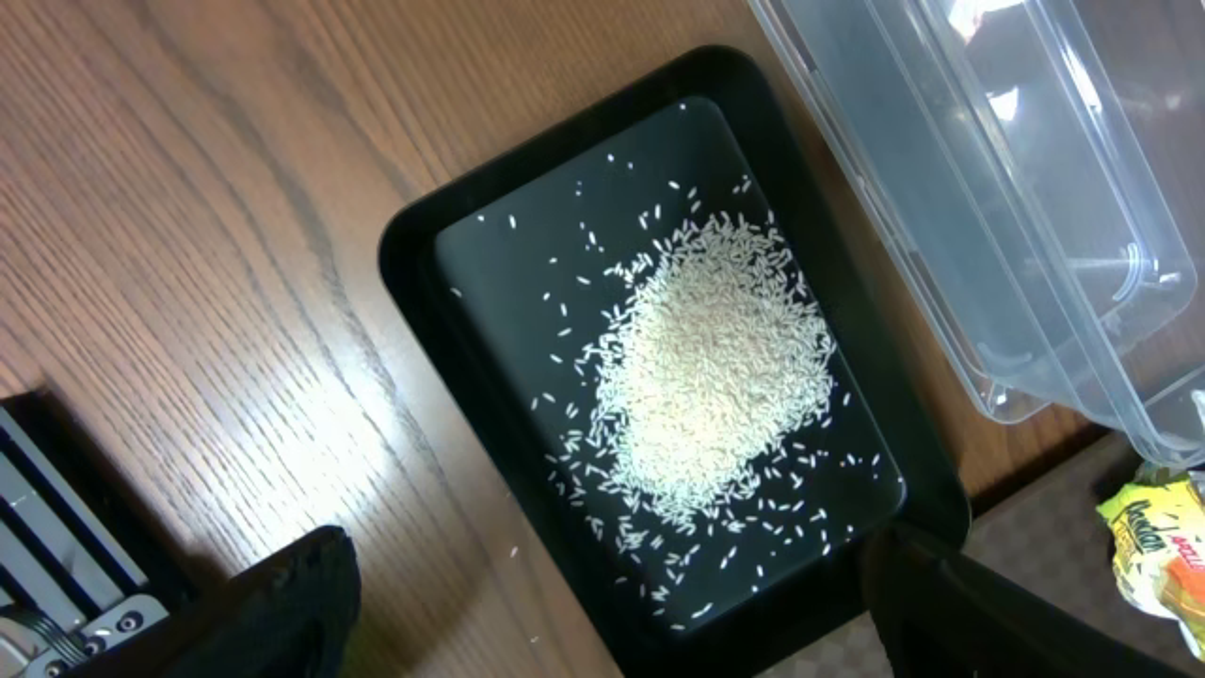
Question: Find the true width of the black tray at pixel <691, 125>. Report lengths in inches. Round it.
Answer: 8 inches

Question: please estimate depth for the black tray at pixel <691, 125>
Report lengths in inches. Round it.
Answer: 12 inches

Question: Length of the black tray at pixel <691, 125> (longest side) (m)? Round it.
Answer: 0.29 meters

